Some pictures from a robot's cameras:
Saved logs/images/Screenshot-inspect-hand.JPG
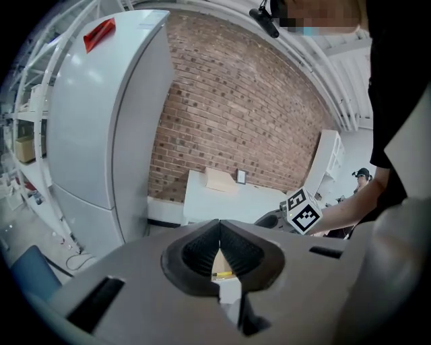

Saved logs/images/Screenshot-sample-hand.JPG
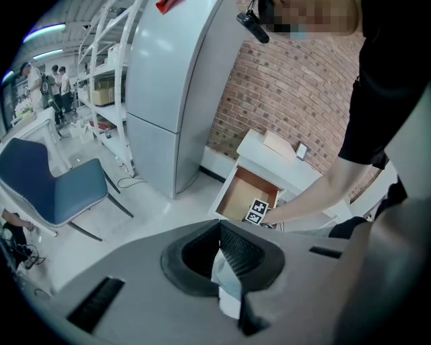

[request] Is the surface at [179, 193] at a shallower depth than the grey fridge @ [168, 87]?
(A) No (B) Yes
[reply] A
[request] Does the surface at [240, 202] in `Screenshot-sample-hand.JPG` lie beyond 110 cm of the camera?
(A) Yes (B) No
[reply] B
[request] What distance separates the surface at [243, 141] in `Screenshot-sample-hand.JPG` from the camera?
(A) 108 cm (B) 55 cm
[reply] B
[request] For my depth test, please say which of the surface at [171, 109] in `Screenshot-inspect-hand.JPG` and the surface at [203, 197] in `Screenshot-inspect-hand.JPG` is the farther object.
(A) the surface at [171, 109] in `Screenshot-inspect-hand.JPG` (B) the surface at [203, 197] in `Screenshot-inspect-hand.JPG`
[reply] A
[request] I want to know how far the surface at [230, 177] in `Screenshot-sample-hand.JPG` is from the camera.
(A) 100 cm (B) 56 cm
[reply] B
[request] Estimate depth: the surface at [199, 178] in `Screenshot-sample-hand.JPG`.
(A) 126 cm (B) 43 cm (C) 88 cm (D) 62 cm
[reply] A
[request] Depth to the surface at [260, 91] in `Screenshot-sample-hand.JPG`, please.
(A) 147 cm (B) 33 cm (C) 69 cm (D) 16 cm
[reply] C
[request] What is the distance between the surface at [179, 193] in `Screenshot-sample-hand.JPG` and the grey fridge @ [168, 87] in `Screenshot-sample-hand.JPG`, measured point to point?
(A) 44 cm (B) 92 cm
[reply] B
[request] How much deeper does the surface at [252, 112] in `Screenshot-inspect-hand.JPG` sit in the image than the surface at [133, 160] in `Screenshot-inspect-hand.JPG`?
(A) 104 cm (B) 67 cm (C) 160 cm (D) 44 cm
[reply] D
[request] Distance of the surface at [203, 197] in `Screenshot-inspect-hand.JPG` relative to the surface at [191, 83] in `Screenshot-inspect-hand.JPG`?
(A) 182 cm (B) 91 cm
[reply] B
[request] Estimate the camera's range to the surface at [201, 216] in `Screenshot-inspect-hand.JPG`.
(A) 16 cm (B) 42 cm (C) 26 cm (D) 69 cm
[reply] B
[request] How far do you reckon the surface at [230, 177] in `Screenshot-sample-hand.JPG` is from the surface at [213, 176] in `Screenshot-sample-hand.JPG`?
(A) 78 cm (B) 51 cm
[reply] A
